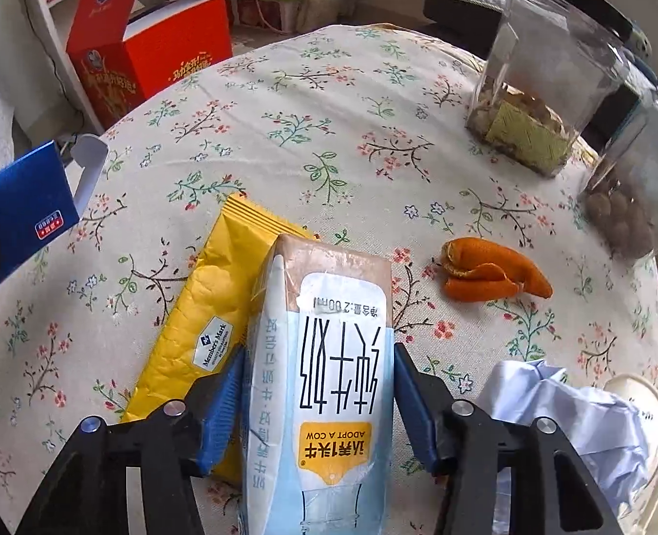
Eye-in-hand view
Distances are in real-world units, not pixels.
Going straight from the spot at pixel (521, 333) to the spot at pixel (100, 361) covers 0.229 metres.
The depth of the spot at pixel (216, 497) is 0.099 metres.
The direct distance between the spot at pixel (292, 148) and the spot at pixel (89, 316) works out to 0.164 metres.
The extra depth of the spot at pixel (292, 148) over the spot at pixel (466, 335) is 0.047 metres.
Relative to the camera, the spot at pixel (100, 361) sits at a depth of 0.120 metres.
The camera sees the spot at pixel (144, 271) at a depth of 0.144 metres.
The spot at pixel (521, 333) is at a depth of 0.139 metres.
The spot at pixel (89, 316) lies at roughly 0.129 metres from the camera.
